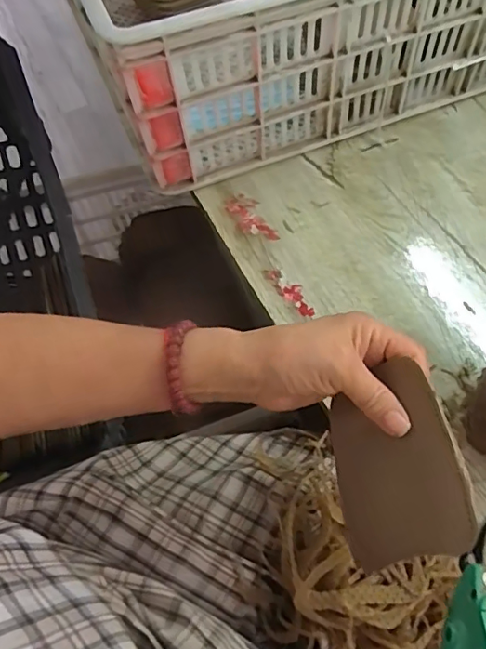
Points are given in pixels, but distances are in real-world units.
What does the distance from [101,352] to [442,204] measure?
403 mm

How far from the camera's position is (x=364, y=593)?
0.36 meters

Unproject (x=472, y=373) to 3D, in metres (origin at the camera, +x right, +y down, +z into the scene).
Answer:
(0.210, 0.045, 0.456)

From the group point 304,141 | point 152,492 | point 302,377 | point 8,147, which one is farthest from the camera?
point 8,147

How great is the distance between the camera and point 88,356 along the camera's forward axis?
0.34m

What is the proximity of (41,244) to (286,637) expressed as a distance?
0.64 meters

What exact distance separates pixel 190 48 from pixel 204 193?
0.16m

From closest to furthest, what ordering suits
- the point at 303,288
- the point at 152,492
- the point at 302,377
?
the point at 302,377
the point at 152,492
the point at 303,288

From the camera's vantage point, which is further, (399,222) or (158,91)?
(399,222)

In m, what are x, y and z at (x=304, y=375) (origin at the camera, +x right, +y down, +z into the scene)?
(0.038, 0.030, 0.310)

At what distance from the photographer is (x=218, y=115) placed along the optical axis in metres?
0.51

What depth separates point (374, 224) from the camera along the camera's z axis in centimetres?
54.4

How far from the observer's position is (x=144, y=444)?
1.660 feet

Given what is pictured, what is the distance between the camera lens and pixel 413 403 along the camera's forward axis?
306 mm

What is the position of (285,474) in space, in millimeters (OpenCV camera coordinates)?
(38, 125, 437)

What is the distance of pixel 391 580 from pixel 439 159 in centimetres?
45.9

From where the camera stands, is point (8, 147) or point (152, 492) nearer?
point (152, 492)

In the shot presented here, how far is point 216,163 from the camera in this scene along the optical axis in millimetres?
586

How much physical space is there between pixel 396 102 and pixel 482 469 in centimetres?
41.7

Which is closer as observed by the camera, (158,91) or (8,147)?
(158,91)

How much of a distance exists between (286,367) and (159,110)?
29.5cm

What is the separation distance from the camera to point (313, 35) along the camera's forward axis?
48.0cm

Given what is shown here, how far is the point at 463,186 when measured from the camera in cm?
56.4
